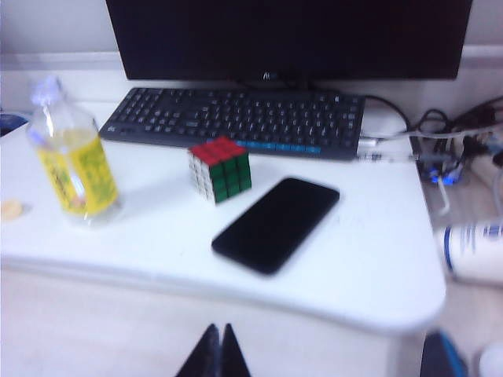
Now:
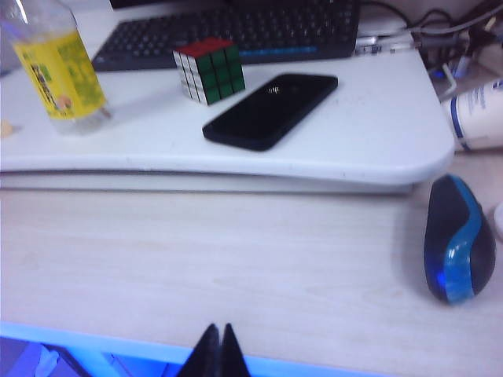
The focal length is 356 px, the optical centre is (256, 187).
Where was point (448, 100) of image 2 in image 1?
[442, 230]
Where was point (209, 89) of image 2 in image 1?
[218, 190]
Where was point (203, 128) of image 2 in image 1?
[212, 243]
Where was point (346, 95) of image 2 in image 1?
[347, 211]
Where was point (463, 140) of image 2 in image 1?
[453, 275]
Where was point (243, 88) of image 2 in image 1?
[249, 187]
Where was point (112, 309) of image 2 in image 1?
out of view
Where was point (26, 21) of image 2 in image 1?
[52, 135]
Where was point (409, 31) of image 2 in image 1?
[408, 135]
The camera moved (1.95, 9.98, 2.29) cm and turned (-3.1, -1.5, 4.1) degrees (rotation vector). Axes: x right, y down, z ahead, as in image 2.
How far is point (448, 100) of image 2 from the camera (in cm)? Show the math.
Same point in image 1: (442, 230)
Lens distortion: small
Corrected for the turn = (442, 230) rotated by (3.1, 1.5, -4.1) degrees = (455, 197)
Parallax in y = 197 - 100 = 97 px
Pixels from centre = 197 - 187 = 10 px
Depth = (focal length · move down - pixels from centre · move ahead) / parallax = (356 · 9.98 - 10 · 2.29) / 97 = (3552.88 - 22.9) / 97 = 3529.98 / 97 = 36.4 cm
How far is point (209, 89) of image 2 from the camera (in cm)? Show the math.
Same point in image 1: (218, 190)
Lens distortion: small
Corrected for the turn = (218, 190) rotated by (3.1, 1.5, -4.1) degrees = (227, 173)
Parallax in y = 173 - 89 = 84 px
Pixels from centre = 173 - 187 = -14 px
Depth = (focal length · move down - pixels from centre · move ahead) / parallax = (356 · 9.98 - (-14) · 2.29) / 84 = (3552.88 - (-32.06)) / 84 = 3584.94 / 84 = 42.7 cm
